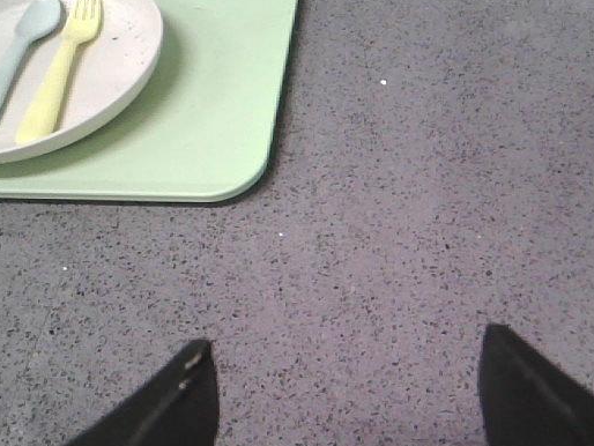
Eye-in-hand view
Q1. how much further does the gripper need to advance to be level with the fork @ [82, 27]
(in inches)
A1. That'd be 14.6 inches.

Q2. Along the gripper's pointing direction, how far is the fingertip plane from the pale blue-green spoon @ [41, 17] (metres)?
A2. About 0.374 metres, forward only.

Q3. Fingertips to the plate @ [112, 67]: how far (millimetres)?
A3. Around 377 millimetres to the plate @ [112, 67].

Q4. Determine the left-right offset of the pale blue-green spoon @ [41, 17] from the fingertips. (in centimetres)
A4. 24.0 centimetres to the left, more or less.

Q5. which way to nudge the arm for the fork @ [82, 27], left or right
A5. The fork @ [82, 27]? left.

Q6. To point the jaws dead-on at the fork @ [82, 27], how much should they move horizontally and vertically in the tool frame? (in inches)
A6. The gripper should go 8.2 inches to the left and 2.1 inches up.

